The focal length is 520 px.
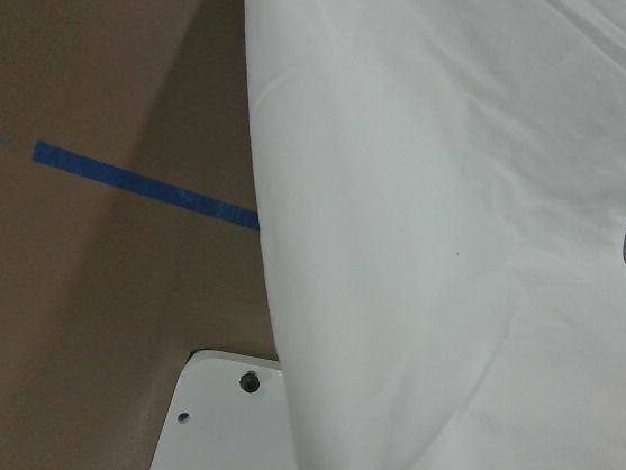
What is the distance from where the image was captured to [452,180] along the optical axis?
344mm

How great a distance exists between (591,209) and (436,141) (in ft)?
0.436

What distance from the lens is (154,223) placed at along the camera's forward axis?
27.6 cm

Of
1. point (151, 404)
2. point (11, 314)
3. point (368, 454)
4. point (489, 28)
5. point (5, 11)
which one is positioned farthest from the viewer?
point (489, 28)

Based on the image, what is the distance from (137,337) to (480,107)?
0.849 feet

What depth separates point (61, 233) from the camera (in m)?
0.264

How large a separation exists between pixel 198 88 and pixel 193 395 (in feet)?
0.548

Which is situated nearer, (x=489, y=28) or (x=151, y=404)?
(x=151, y=404)

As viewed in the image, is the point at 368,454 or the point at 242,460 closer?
the point at 368,454

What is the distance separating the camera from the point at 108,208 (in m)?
0.268

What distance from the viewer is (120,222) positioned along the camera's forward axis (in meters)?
0.271

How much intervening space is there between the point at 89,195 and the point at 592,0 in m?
0.330

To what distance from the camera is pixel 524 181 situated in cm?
36.3

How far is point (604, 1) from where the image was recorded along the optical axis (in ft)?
1.124

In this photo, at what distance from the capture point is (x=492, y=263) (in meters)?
0.360

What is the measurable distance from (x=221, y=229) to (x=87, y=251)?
2.74 inches

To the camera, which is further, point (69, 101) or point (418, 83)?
point (418, 83)

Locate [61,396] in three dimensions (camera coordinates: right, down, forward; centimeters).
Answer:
(-13.6, 8.7, 28.0)

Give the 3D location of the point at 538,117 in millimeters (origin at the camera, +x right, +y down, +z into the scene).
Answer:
(149, -77, 346)

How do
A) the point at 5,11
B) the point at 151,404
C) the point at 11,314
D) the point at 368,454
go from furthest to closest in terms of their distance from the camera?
the point at 151,404, the point at 11,314, the point at 5,11, the point at 368,454

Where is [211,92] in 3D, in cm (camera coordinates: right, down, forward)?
(-5.3, -7.4, 27.4)

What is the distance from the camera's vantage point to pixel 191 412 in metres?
0.293

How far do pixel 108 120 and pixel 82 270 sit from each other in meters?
0.078
